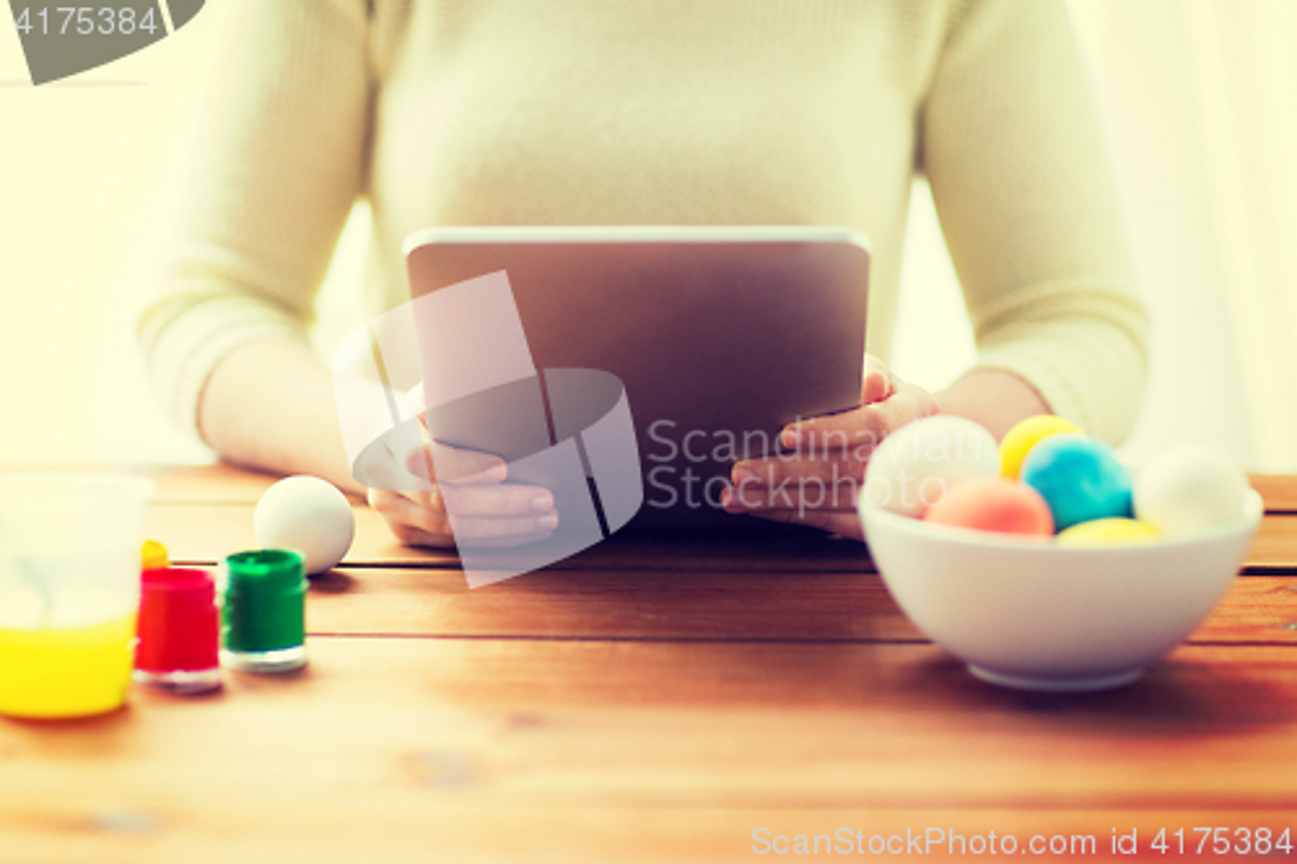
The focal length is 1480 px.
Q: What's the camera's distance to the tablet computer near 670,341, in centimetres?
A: about 76.3 centimetres
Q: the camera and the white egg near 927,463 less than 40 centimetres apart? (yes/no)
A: no
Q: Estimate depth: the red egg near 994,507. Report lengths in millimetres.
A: about 597 millimetres
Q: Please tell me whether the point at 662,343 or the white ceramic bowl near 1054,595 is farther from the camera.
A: the point at 662,343
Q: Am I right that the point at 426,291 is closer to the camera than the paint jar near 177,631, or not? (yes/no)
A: no
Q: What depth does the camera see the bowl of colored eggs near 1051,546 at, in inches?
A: about 22.6 inches
